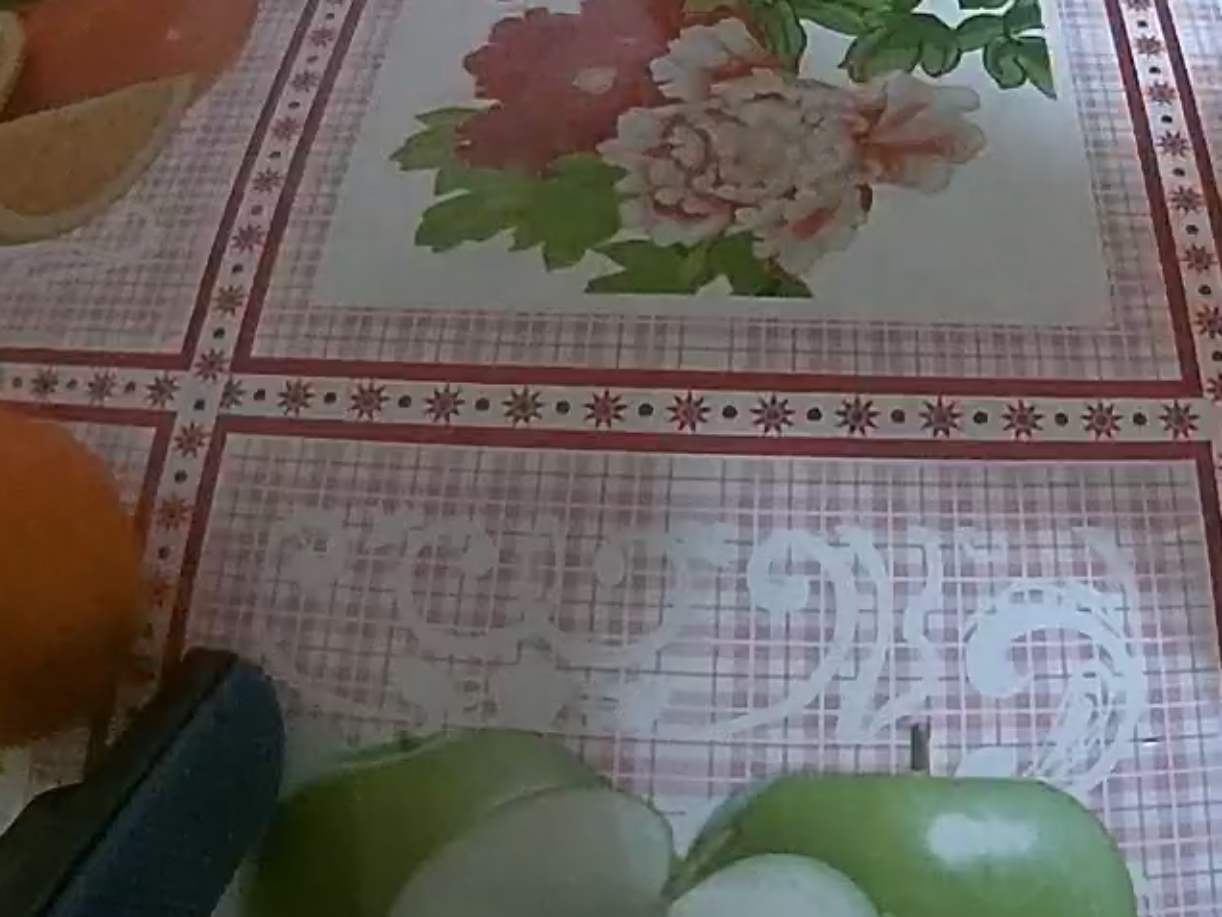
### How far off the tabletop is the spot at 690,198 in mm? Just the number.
0

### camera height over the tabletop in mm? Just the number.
113

